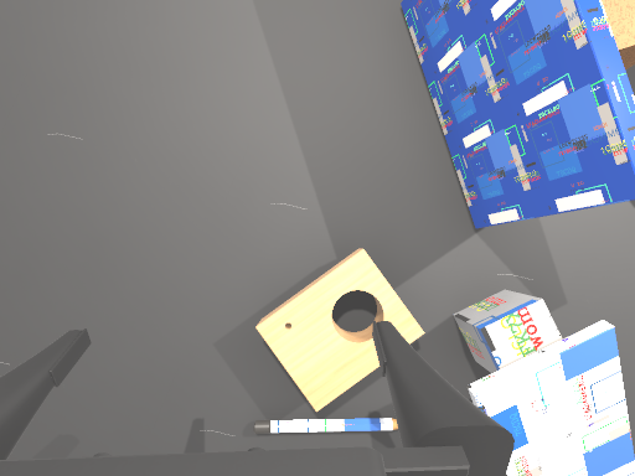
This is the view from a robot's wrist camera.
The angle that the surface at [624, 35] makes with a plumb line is 90 degrees.
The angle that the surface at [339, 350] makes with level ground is 0 degrees.
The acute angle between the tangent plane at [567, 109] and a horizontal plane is 76 degrees.
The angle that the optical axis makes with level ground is 89 degrees.
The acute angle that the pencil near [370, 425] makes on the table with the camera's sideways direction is 1 degree.
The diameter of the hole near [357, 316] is 0.04 m.
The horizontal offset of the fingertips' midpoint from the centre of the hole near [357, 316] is 0.06 m.
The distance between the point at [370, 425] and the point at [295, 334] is 0.09 m.
